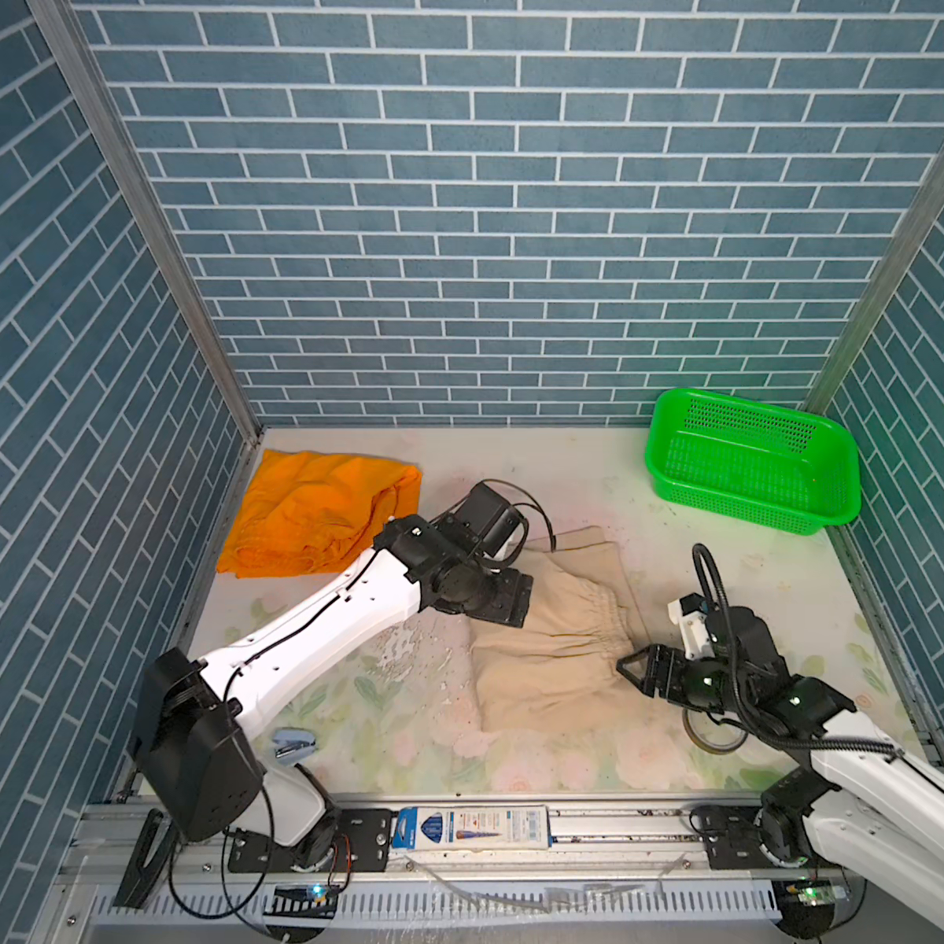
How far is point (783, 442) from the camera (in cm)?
117.6
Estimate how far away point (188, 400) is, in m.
1.06
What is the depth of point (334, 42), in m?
0.75
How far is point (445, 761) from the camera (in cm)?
82.4
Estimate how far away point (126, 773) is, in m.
0.85
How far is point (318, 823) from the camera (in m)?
0.65
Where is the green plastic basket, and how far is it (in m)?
(770, 467), 1.180 m
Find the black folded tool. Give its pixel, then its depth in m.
(139, 881), 0.704 m
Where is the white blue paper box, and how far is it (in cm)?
(414, 828), 75.3 cm
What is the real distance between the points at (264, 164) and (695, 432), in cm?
92.2
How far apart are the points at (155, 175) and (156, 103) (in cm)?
10.4
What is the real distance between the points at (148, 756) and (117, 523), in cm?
52.6
